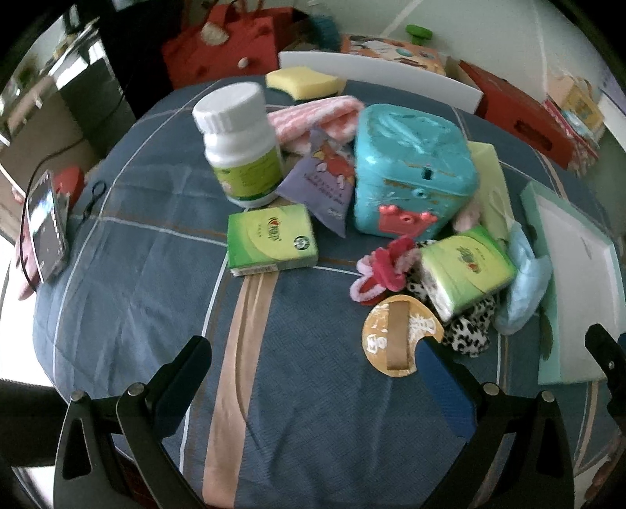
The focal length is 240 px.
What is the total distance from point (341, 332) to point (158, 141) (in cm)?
36.8

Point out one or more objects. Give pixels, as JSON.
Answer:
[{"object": "round tan lid", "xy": [399, 337]}, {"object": "teal plastic box", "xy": [411, 165]}, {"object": "phone", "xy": [45, 227]}, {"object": "leopard-print cloth", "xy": [468, 333]}, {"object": "blue face mask", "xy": [522, 282]}, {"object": "pink towel", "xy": [317, 118]}]

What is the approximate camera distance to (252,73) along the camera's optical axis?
0.41 meters

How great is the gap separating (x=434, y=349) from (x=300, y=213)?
0.483ft

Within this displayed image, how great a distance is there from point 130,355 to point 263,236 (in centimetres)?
16.7

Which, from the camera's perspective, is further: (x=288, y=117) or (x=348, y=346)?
(x=288, y=117)

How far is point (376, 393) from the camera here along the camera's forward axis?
15.9 cm

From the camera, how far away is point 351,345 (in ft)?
0.57

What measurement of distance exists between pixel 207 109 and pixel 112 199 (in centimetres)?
22.0

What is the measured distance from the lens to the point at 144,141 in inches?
11.04

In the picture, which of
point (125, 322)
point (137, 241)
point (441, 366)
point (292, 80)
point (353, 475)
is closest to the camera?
point (441, 366)

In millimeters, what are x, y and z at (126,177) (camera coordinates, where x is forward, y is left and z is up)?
(249, 263, 131)

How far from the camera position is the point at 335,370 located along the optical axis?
16.7cm

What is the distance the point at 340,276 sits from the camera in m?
0.20

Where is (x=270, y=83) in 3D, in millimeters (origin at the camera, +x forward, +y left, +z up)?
(294, 66, 293)

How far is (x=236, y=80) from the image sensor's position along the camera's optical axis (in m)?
0.36

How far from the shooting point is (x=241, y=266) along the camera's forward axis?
0.18 m

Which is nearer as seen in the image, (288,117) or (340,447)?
(340,447)
